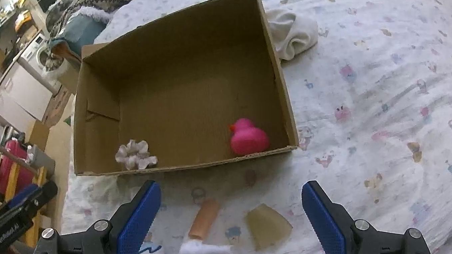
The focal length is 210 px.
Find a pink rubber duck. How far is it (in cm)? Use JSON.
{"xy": [248, 139], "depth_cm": 23.5}
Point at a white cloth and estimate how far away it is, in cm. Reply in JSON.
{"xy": [294, 31], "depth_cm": 28.0}
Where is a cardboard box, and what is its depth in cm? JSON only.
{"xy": [172, 84], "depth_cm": 31.7}
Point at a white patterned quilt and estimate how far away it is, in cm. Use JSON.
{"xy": [397, 97], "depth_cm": 22.1}
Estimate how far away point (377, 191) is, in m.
0.172
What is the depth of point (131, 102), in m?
0.332
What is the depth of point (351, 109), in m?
0.251
